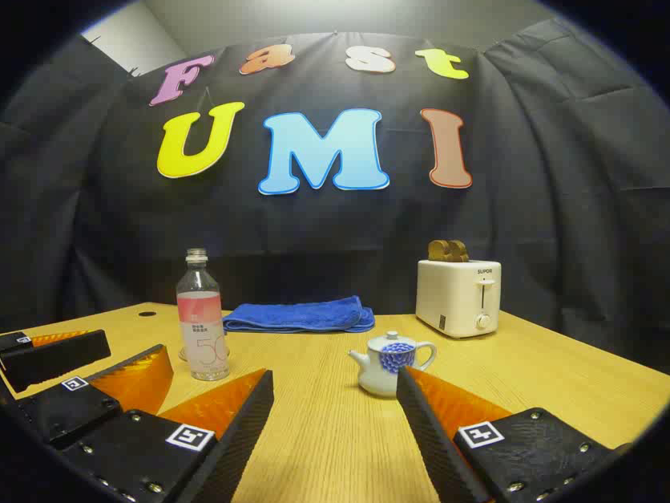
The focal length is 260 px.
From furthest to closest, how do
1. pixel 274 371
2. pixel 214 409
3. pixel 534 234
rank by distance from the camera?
pixel 534 234 → pixel 274 371 → pixel 214 409

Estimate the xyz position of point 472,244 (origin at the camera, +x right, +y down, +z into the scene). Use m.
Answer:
(0.346, -0.024, 0.581)

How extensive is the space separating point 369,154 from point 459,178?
24.4 cm

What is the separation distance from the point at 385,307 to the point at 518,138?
71.7 centimetres

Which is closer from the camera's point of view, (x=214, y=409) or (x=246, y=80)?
(x=214, y=409)

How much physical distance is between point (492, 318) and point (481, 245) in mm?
244

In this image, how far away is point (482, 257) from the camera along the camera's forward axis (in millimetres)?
579

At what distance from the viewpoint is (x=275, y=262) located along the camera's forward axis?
57.8 centimetres

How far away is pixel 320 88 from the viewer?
1.894 feet

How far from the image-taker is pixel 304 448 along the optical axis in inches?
7.03

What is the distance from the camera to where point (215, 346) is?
12.13 inches

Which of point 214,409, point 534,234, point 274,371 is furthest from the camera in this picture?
point 534,234

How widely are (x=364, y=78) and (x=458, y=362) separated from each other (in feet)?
2.707

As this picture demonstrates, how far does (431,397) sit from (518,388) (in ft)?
0.942

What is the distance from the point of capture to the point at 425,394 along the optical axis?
0.337 ft

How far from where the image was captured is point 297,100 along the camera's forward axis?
0.573m

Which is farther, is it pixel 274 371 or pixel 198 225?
pixel 198 225

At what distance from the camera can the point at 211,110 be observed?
0.593m

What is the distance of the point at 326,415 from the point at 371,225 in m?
0.447

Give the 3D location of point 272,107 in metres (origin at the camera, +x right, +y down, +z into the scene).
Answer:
(-0.168, -0.444, 0.576)

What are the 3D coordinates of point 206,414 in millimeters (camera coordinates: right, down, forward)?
(-55, 78, 78)

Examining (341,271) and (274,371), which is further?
(341,271)

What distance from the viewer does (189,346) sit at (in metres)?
0.292
